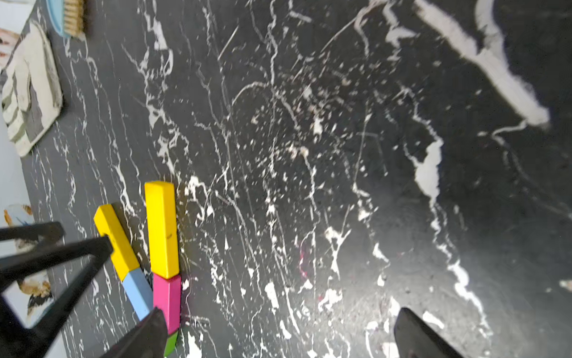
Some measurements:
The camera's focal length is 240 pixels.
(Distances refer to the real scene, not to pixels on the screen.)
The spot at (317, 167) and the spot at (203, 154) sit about 11.0 cm from each other.
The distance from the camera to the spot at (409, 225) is 14.0 cm.
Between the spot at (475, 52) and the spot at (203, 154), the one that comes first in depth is the spot at (475, 52).
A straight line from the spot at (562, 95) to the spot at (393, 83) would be 6.7 cm long.
